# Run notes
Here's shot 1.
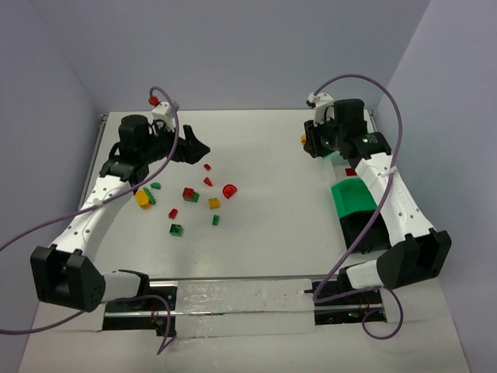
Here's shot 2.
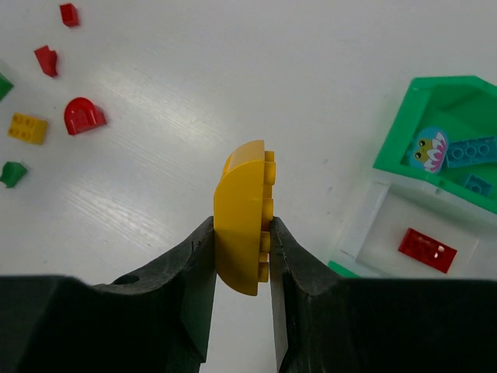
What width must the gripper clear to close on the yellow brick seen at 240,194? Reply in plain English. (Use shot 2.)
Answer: Width-wise, the yellow brick seen at 240,194 comes in at 1.0 in.
